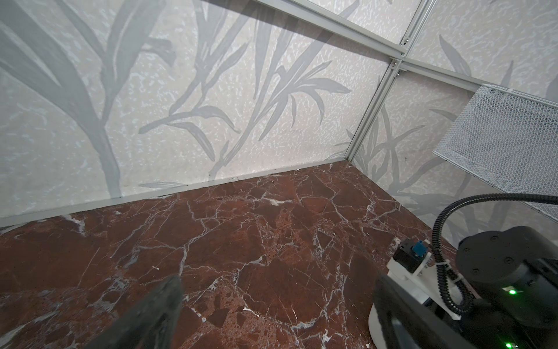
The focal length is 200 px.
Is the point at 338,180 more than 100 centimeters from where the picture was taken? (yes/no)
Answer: no
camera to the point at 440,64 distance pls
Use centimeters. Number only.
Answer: 59.8
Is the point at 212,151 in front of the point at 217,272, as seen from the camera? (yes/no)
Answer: no
